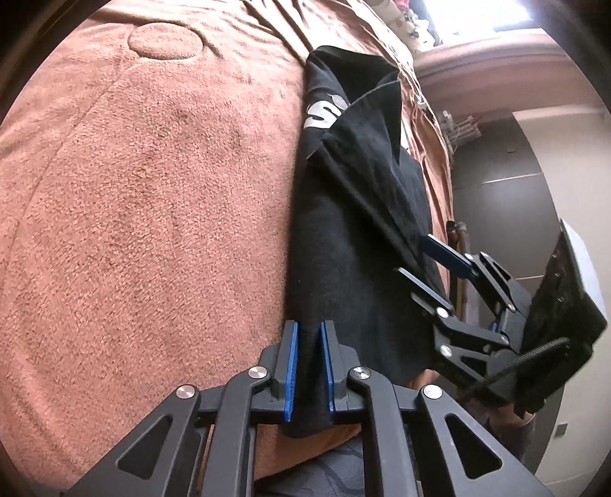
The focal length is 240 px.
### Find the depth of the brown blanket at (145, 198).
Estimated at 0.090 metres.

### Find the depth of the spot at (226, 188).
Estimated at 0.126 metres.

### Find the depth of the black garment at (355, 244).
Estimated at 0.156 metres.

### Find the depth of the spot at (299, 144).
Estimated at 0.177 metres.

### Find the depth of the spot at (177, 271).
Estimated at 0.098 metres.

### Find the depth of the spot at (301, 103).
Estimated at 0.192 metres.

